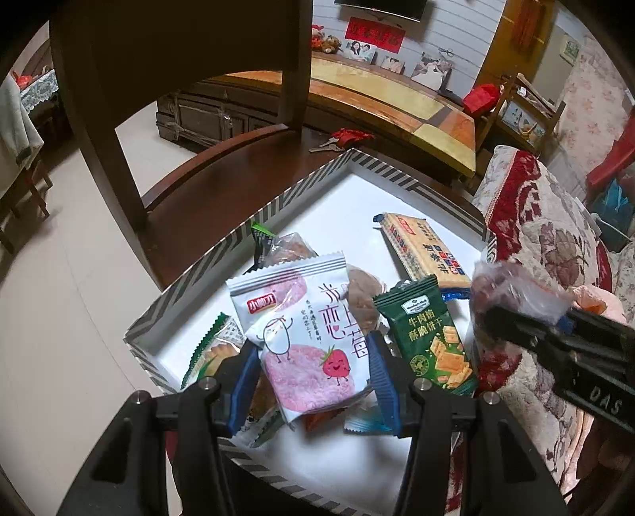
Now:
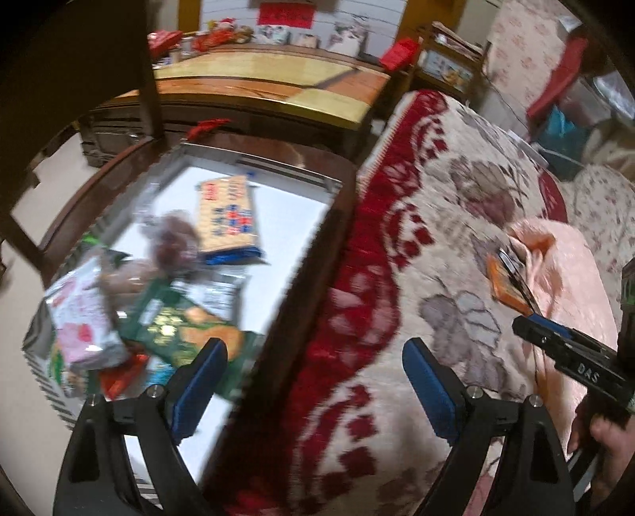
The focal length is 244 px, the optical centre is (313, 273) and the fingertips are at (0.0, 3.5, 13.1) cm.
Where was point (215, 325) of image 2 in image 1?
[456, 352]
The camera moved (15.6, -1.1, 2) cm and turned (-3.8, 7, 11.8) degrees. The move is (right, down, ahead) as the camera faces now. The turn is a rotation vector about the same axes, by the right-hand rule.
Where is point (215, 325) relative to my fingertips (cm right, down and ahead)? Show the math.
In image 1: (456, 352)
Lens distortion: too large to triangulate
Depth by eye ≈ 15.4 cm
Right of the camera ≈ -6.7 cm
Down from the camera ≈ 3.5 cm
Offset = (right, down, depth) - fingertips = (-6.7, 3.5, 15.4) - (0.0, 3.5, 13.1) = (-6.7, 0.0, 2.3) cm
Is that point where the fingertips would close? no
